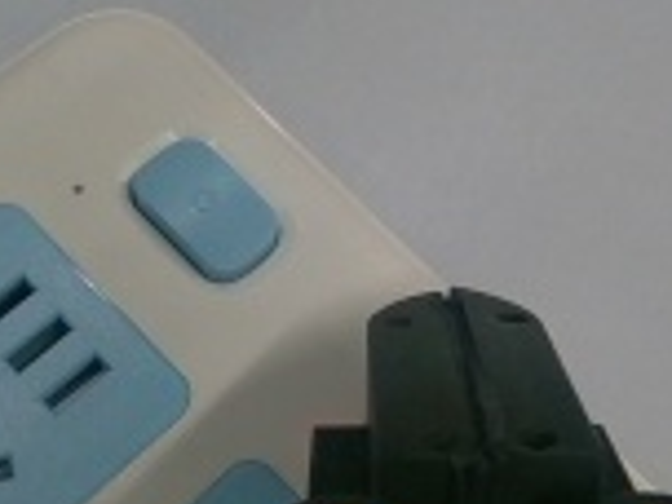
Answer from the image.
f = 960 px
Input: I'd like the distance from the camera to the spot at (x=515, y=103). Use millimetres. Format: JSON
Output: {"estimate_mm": 163}
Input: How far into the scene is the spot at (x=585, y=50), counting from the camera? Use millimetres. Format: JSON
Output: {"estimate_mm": 168}
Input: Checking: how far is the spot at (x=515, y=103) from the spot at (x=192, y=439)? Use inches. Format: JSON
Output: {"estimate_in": 3.4}
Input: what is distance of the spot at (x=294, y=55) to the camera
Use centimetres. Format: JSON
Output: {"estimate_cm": 16.1}
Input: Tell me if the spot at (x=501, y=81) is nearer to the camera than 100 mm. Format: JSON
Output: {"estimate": false}
